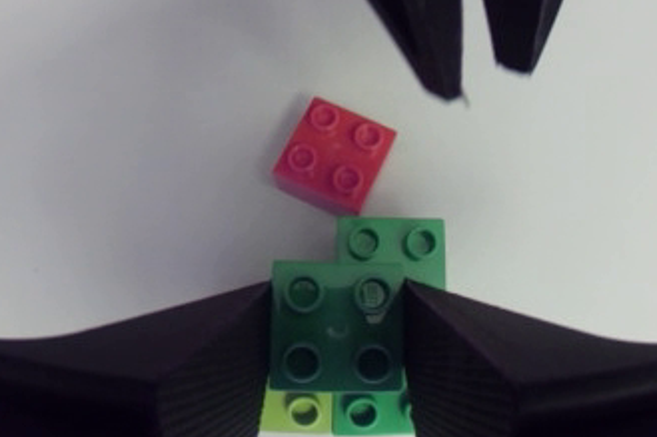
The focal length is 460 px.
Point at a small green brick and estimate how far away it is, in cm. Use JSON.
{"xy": [404, 242], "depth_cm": 13.0}
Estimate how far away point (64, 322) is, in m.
0.145
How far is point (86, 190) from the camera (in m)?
0.162
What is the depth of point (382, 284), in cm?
10.6
